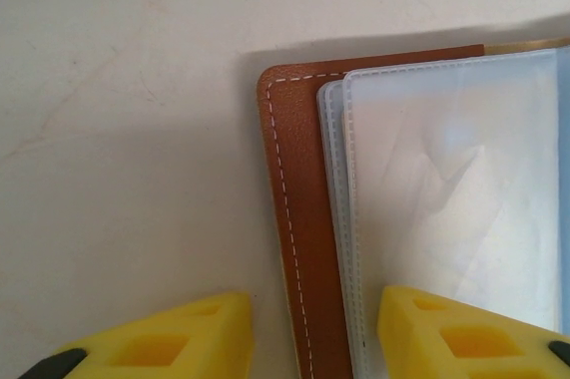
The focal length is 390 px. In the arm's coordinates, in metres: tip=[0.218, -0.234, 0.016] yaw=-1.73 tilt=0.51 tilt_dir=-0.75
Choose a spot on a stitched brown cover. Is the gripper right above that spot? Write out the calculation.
Stitched brown cover: at (298, 219)
Spot straight below the gripper: (315, 304)
Gap right in the picture ≈ -0.004 m
Gap up in the picture ≈ 0.021 m
Picture right, in the arm's axes = (cos(yaw), sin(yaw)) = (cos(-1.73), sin(-1.73)) = (-0.159, -0.987)
Picture up, in the arm's axes = (-sin(yaw), cos(yaw)) = (0.987, -0.159)
Move = gap right × picture right + gap up × picture up = -0.004 × (-0.159, -0.987) + 0.021 × (0.987, -0.159) = (0.021, 0.001) m
Goal = tip + move = (0.218, -0.234) + (0.021, 0.001) = (0.239, -0.233) m
Distance to move = √(0.021² + 0.001²) = 0.021 m
Lined up (within 0.02 m)? 0.021 ≥ 0.02, so no
